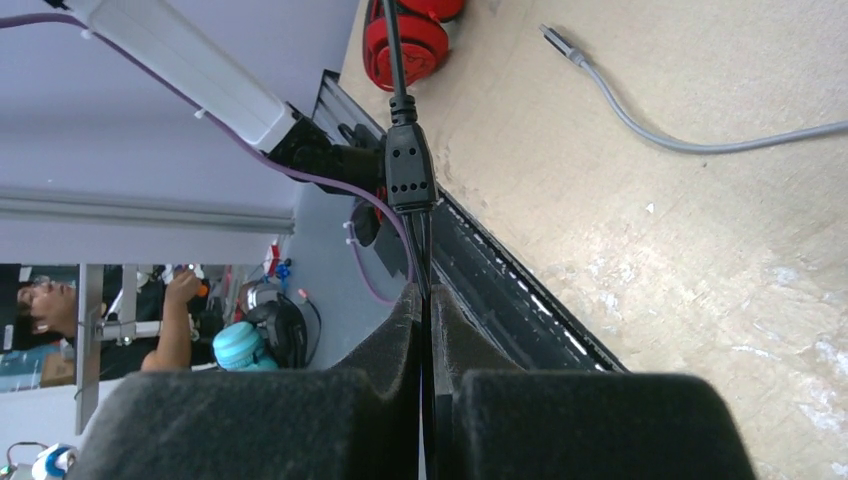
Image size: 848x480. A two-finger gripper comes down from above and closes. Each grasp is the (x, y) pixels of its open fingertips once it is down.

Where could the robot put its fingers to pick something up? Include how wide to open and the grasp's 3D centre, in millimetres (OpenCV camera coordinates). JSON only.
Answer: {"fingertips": [[556, 67], [582, 29]], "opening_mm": 32, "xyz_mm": [107, -155, 337]}

